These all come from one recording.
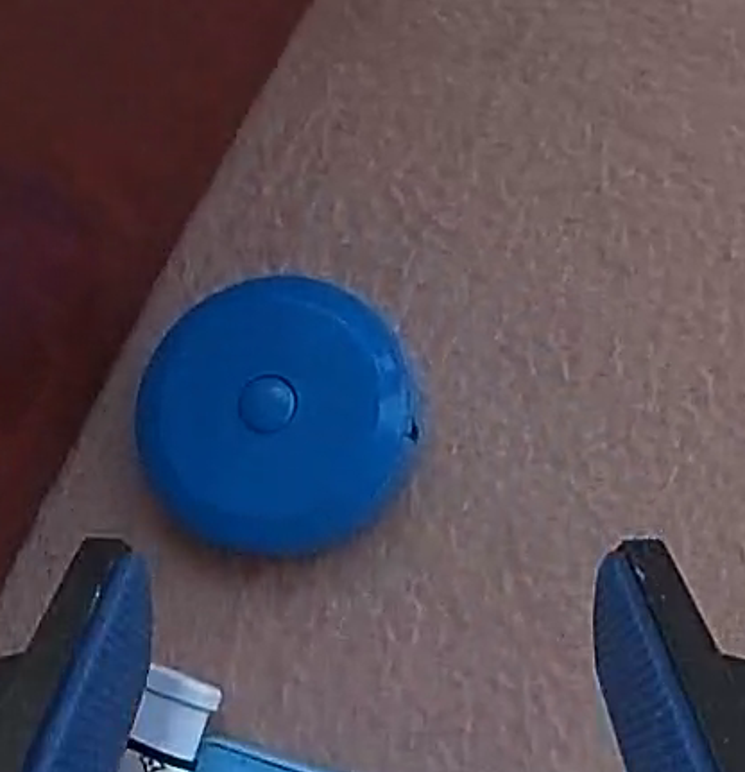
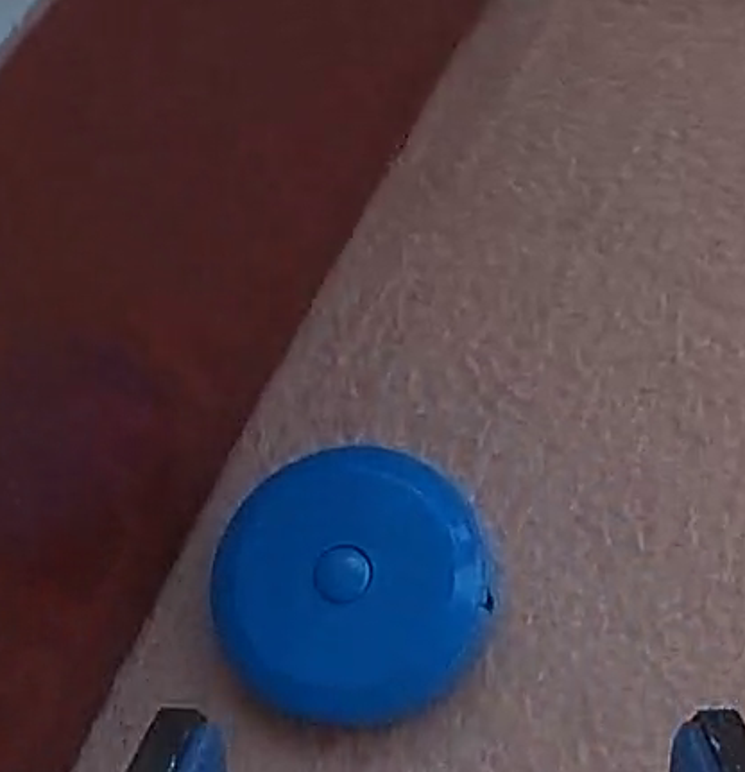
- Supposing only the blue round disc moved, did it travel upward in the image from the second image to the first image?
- yes
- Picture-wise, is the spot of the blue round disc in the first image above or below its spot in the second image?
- above
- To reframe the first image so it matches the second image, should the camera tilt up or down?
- up
